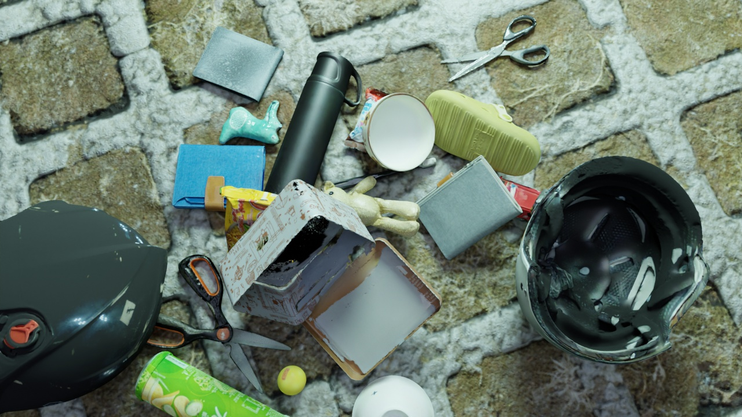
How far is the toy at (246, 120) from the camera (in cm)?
82.8
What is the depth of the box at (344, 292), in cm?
72.7
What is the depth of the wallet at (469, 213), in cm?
78.0
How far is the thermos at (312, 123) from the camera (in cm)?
80.6
